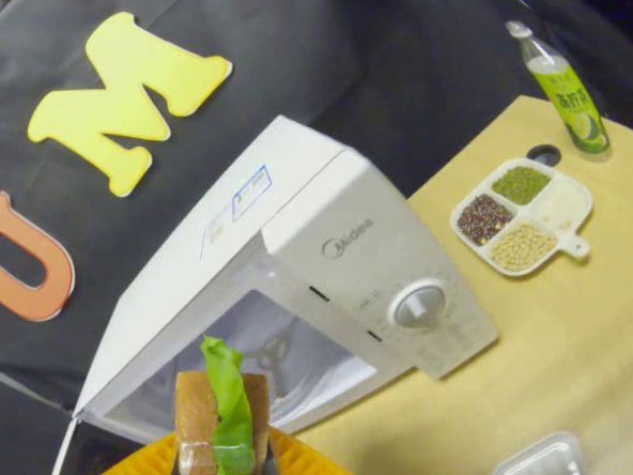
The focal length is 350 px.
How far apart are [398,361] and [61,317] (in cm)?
79.4

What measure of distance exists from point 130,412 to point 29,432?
0.633m

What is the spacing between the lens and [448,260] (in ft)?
0.761

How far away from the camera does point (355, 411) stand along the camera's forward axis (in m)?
0.364

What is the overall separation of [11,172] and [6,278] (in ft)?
1.056

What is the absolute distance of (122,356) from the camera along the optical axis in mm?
281

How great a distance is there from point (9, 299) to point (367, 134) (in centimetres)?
95.3

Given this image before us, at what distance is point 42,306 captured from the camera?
2.090 ft

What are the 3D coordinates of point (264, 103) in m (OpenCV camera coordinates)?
(-0.073, -0.272, 0.566)

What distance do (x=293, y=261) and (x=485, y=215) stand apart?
328 mm

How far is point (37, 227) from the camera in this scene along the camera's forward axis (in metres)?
0.562

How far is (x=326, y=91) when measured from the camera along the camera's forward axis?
0.571 m

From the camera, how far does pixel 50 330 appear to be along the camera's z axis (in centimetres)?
66.9

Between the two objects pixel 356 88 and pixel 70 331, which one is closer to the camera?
pixel 356 88

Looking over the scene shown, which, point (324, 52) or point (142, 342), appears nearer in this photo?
point (142, 342)

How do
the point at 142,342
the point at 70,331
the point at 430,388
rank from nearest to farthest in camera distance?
the point at 142,342
the point at 430,388
the point at 70,331

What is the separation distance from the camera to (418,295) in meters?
0.239

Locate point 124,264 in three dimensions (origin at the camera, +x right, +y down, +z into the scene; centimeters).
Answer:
(-40.2, 5.7, 64.3)

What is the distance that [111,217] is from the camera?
0.597 m

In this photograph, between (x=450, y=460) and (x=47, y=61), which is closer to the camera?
(x=450, y=460)

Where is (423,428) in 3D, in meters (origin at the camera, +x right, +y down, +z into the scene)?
(0.128, 0.207, 0.292)

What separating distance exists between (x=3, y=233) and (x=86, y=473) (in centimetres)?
65.4

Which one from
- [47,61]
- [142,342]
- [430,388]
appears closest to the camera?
[142,342]
